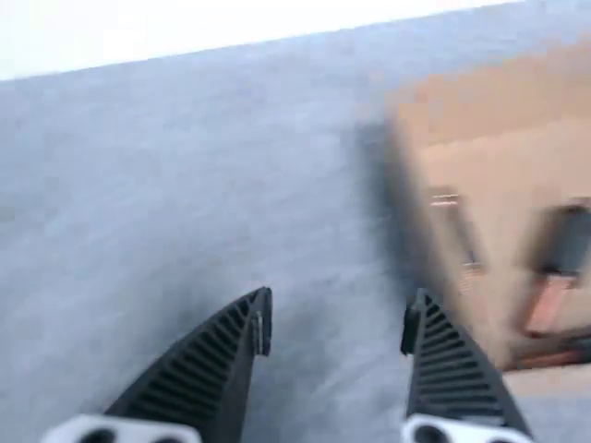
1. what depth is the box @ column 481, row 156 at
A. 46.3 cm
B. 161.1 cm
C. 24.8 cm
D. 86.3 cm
C
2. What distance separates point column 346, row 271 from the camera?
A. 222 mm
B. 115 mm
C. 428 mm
A
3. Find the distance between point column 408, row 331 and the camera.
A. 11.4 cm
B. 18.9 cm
A
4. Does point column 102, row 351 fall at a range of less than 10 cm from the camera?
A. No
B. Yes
A
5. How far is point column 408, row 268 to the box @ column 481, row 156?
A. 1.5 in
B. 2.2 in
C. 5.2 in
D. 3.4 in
D
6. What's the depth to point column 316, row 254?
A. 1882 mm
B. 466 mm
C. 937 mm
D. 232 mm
D
